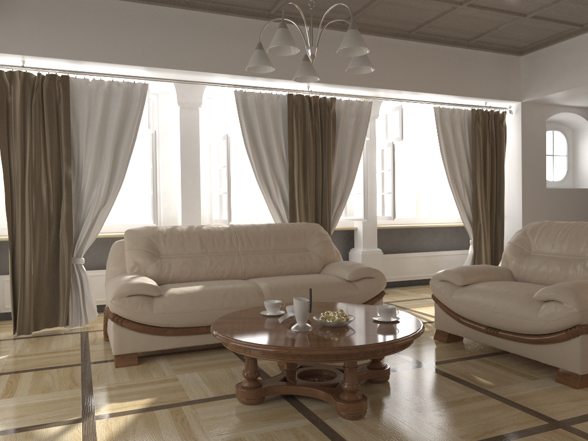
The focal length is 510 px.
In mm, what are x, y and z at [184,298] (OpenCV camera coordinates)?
(-749, 530, 3471)

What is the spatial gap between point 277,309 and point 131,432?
1031mm

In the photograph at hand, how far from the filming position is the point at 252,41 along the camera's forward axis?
4.89 meters

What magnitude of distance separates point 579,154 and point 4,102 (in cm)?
678

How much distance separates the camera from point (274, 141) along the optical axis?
5.16m

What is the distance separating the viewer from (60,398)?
2.78m

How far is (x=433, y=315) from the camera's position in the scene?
4.80 meters

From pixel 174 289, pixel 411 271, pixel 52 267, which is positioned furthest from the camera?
pixel 411 271

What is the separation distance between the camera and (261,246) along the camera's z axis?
4.32 metres

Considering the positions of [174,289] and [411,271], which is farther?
[411,271]

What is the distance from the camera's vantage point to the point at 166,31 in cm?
458

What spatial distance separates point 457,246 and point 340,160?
8.23 feet

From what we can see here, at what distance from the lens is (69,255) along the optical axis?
14.4ft

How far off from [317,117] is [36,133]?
2.63 m

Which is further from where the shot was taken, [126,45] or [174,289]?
[126,45]

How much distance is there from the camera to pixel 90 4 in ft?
14.2

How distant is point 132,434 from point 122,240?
83.8 inches

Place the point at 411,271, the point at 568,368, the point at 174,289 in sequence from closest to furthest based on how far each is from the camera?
the point at 568,368 < the point at 174,289 < the point at 411,271

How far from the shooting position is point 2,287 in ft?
15.7

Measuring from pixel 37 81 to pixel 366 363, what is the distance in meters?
3.50

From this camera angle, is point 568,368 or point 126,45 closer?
point 568,368

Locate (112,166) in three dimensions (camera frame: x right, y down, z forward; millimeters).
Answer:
(-1643, -487, 4618)

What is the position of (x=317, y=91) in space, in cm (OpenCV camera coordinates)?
(25, -140, 551)
